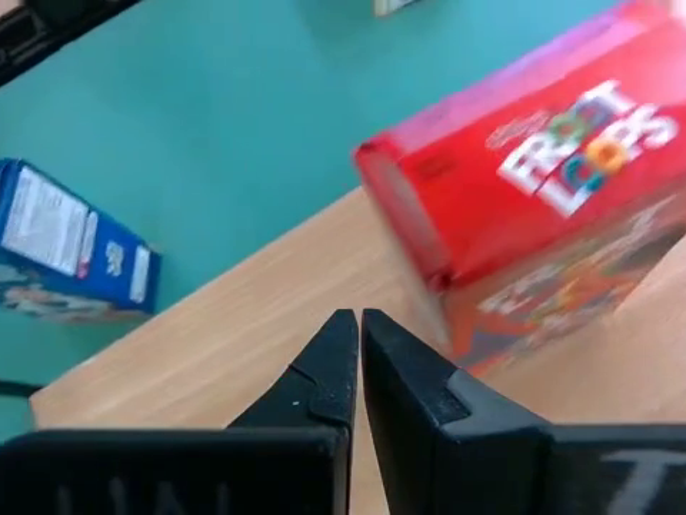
### how far away is the spot at pixel (235, 384) from the camera in this shot
21.4 centimetres.

### Depth comparison between the spot at pixel (295, 178) and the spot at pixel (535, 271): which is farther?
The spot at pixel (295, 178).

### Estimate how far from the lens the spot at pixel (47, 209) is.
19.8 centimetres.

### Which one is more distant from the lens: the spot at pixel (46, 125) or the spot at pixel (39, 249)?
The spot at pixel (46, 125).

### What's the z-distance of the spot at pixel (520, 92) from the camera?
9.4 centimetres.

